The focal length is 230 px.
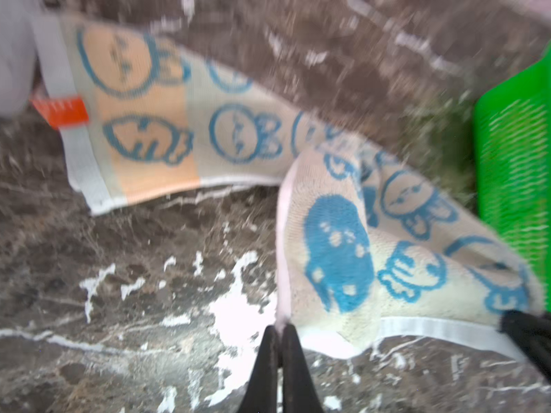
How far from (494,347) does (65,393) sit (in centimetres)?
31.8

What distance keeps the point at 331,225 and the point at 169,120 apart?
0.484 feet

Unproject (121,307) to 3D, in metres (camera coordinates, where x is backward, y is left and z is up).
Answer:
(-0.198, 0.130, -0.080)

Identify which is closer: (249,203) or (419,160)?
(249,203)

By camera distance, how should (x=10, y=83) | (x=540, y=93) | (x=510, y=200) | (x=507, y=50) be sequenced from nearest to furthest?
(x=10, y=83)
(x=540, y=93)
(x=510, y=200)
(x=507, y=50)

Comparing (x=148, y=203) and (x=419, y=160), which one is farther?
(x=419, y=160)

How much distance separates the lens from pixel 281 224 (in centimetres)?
11.5

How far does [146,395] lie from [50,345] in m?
0.086

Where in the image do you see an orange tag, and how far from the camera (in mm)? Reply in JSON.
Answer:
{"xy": [60, 113], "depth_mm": 158}

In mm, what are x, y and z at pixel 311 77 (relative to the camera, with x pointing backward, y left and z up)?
(-254, -39, 133)

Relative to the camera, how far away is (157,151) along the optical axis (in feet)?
0.616

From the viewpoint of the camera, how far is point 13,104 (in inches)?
6.80

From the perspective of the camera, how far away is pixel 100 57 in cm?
15.7

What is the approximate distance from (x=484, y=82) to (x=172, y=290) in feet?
1.669

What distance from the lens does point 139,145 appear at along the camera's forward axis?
181mm

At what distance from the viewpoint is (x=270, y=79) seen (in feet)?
0.783

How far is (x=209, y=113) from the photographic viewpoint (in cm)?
19.5

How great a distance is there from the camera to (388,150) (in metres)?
0.293
